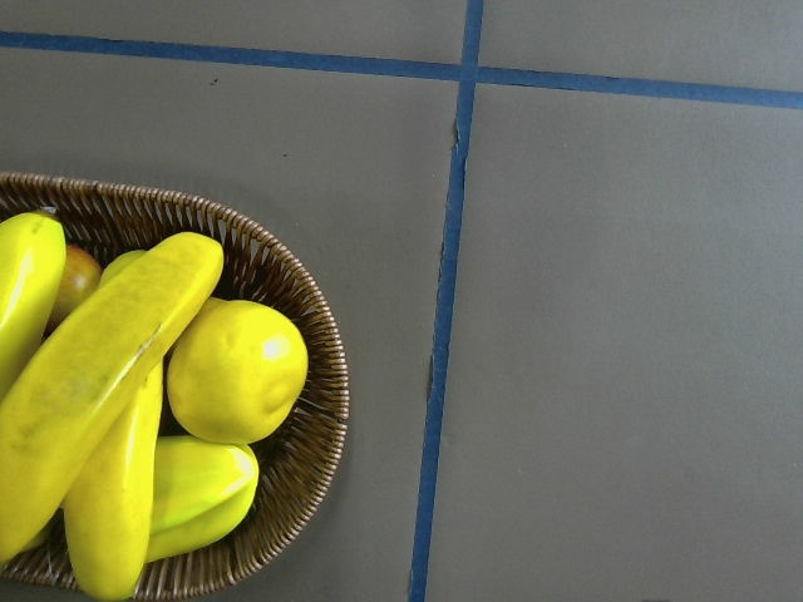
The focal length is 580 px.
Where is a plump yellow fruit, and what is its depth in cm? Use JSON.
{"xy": [239, 363], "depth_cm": 29.3}
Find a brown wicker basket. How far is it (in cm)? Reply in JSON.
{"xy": [109, 220], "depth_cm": 34.3}
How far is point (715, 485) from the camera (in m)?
0.36
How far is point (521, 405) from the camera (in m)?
0.36
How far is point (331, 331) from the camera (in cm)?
32.2
